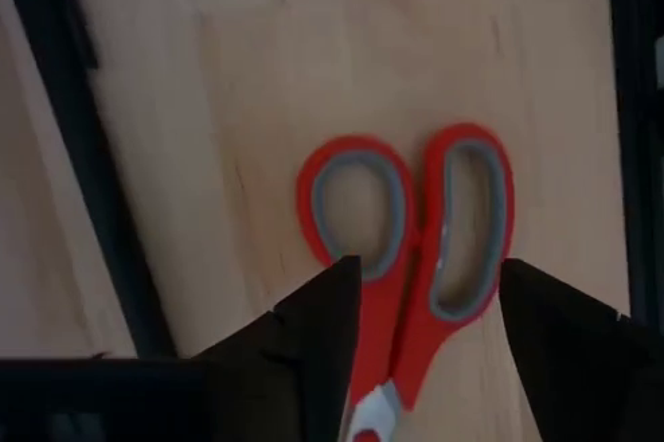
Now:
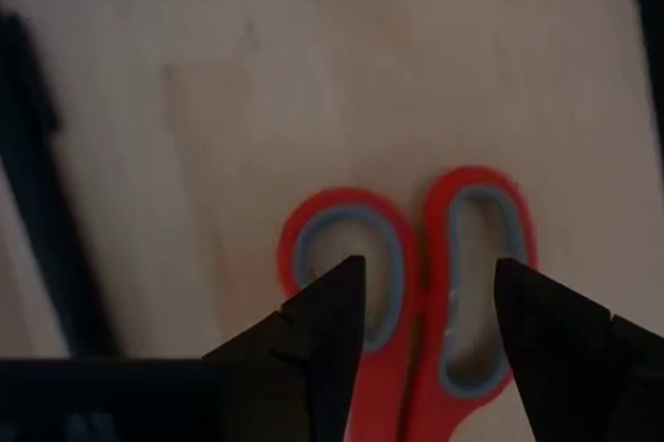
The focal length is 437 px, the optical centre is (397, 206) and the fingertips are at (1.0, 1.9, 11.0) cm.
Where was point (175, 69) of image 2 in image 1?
[209, 17]
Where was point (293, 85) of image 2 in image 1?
[314, 40]
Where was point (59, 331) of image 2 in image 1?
[96, 236]
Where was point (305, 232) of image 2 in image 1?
[321, 173]
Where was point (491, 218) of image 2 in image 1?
[478, 165]
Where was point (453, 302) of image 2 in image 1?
[445, 238]
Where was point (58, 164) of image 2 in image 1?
[98, 101]
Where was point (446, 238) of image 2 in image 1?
[442, 181]
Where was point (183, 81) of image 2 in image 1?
[215, 29]
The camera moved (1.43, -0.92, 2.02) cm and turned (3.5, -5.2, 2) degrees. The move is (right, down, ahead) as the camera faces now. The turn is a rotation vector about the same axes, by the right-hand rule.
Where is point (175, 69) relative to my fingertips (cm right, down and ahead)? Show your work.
In image 1: (209, 17)
Lens distortion: small
Corrected for the turn = (209, 17) rotated by (-3.5, 5.2, -2) degrees = (252, 59)
Disparity in x = 252 − 175 = 77 px
Pixels from centre = 252 − 397 = -145 px
Depth = (focal length × move right − pixels from centre × move ahead) / disparity = (437 × 1.43 − (-145) × 2.02) / 77 = (624.91 − (-292.9)) / 77 = 917.81 / 77 = 11.9 cm
Right of the camera = (x − centre x) × depth / focal length = (175 − 397) × 11.9 / 437 = -6.0 cm
Down from the camera = (y − centre y) × depth / focal length = (69 − 206) × 11.9 / 437 = -3.7 cm
Offset = (right, down, depth) − fingertips = (-6.0, -3.7, 11.9) − (1.0, 1.9, 11.0) = (-7.0, -5.6, 0.9) cm
Would closing now pinch that exact spot? no
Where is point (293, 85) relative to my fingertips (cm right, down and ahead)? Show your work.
In image 1: (314, 40)
Lens distortion: small
Corrected for the turn = (314, 40) rotated by (-3.5, 5.2, -2) degrees = (351, 74)
Disparity in x = 351 − 293 = 58 px
Pixels from centre = 351 − 397 = -46 px
Depth = (focal length × move right − pixels from centre × move ahead) / disparity = (437 × 1.43 − (-46) × 2.02) / 58 = (624.91 − (-92.92)) / 58 = 717.83 / 58 = 12.4 cm
Right of the camera = (x − centre x) × depth / focal length = (293 − 397) × 12.4 / 437 = -3.0 cm
Down from the camera = (y − centre y) × depth / focal length = (85 − 206) × 12.4 / 437 = -3.4 cm
Offset = (right, down, depth) − fingertips = (-3.0, -3.4, 12.4) − (1.0, 1.9, 11.0) = (-4.0, -5.3, 1.4) cm
Would closing now pinch that exact spot? no
